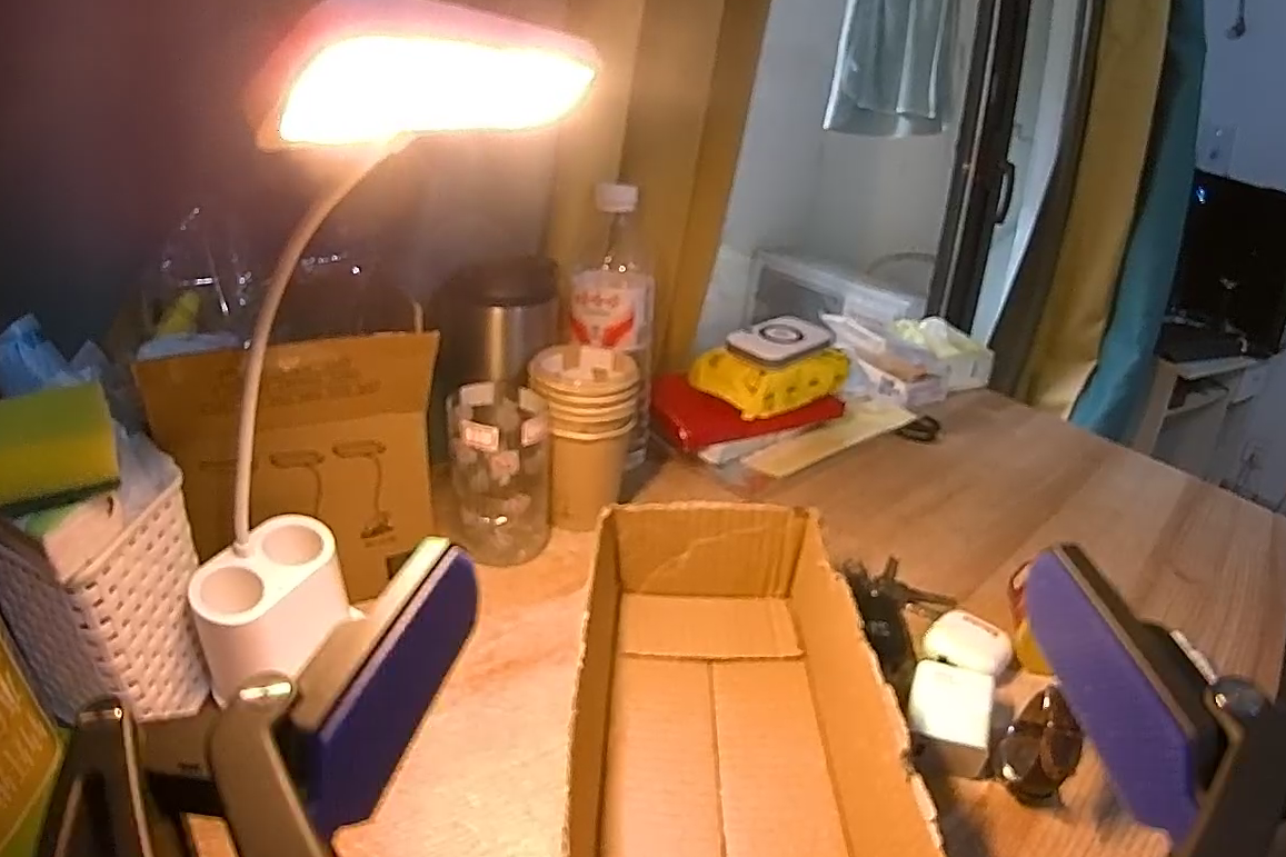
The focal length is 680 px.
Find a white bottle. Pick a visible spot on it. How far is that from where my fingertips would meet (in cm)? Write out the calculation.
Where the fingertips would meet: at (743, 537), depth ~ 13.1 cm
White bottle: at (612, 292), depth ~ 49.1 cm
Ahead = object depth - fingertip depth = 49.1 - 13.1 = 36.0 cm
Right of the fingertips ~ -9.6 cm
Down from the fingertips ~ -8.4 cm
Total distance = sqrt(ahead**2 + right**2 + down**2) = sqrt(36.0**2 + (-9.6)**2 + (-8.4)**2) = 38.2 cm
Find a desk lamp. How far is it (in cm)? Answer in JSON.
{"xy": [432, 67], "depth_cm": 15.8}
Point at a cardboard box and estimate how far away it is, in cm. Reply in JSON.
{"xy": [754, 839], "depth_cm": 24.2}
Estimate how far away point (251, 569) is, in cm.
24.6
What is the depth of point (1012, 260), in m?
1.31
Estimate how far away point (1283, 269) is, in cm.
143.6
